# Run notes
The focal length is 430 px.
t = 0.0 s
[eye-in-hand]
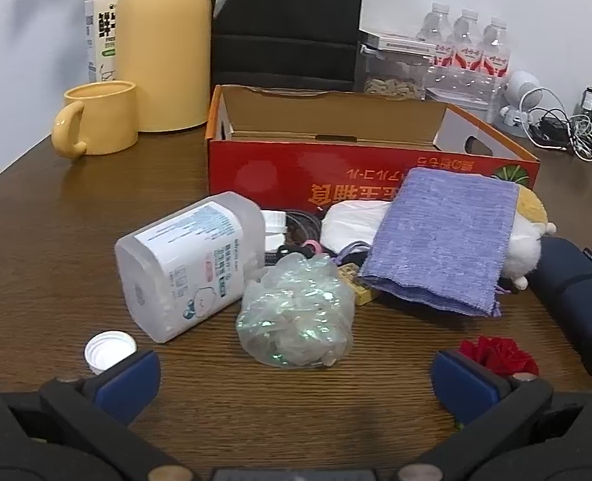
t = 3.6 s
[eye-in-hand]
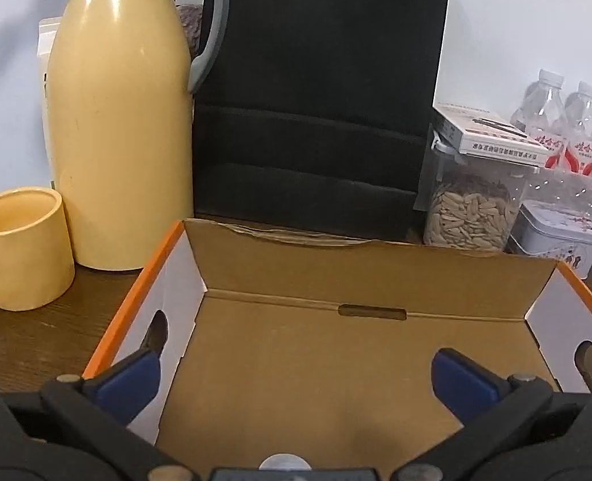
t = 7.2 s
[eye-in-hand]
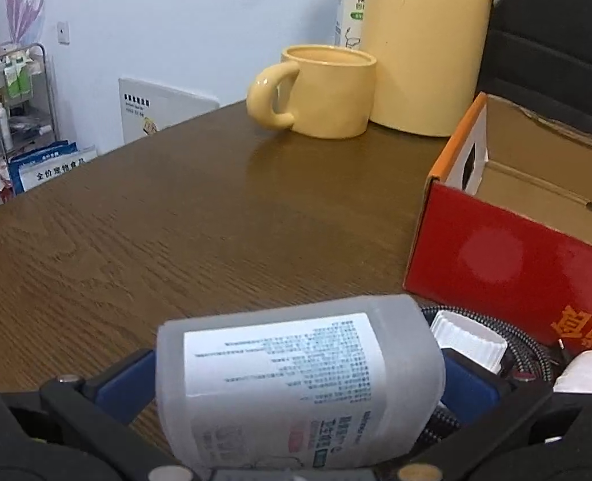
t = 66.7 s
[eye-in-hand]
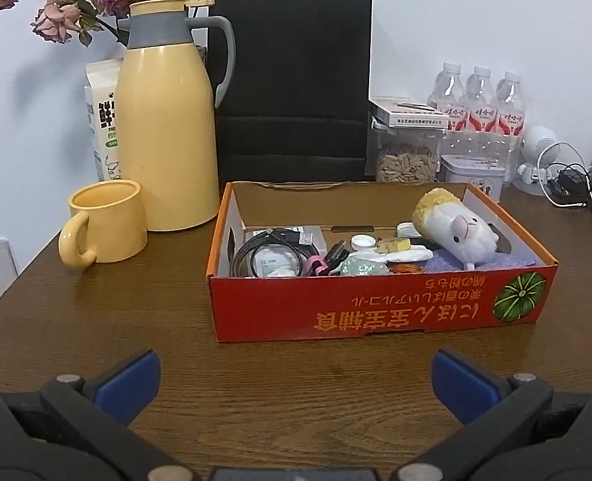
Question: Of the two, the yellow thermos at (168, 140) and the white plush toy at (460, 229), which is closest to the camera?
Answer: the white plush toy

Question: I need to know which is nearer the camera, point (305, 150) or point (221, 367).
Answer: point (221, 367)

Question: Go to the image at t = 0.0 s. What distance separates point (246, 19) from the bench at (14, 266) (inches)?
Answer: 20.2 inches

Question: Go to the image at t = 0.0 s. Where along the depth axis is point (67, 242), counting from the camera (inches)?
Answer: 12.4 inches

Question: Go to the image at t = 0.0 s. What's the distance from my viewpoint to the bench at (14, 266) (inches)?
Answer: 11.1 inches

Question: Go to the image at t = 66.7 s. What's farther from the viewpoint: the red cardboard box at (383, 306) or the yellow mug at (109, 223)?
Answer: the yellow mug

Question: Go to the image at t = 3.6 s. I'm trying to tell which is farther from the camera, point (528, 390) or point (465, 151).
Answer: point (465, 151)

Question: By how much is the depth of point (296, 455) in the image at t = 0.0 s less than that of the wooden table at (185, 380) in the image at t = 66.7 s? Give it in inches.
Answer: 5.5 inches

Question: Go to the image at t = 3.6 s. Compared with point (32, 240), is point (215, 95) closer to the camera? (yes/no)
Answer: no

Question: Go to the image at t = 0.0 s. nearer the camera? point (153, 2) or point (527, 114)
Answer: point (153, 2)

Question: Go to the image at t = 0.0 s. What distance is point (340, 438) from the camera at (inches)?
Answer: 7.6 inches

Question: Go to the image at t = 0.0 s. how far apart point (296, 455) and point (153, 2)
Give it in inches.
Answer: 20.4 inches

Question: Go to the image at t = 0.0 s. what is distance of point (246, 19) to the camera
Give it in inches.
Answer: 24.0 inches

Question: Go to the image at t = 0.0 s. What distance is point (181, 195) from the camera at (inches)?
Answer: 15.5 inches

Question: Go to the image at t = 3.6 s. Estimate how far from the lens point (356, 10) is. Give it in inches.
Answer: 14.6 inches

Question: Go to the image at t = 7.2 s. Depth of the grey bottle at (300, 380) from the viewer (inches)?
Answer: 4.1 inches

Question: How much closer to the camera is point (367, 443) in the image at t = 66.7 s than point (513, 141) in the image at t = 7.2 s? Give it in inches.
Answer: 3.4 inches

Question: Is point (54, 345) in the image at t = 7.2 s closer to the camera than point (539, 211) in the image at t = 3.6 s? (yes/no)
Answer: yes

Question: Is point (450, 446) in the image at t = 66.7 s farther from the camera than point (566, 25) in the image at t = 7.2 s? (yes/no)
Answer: no

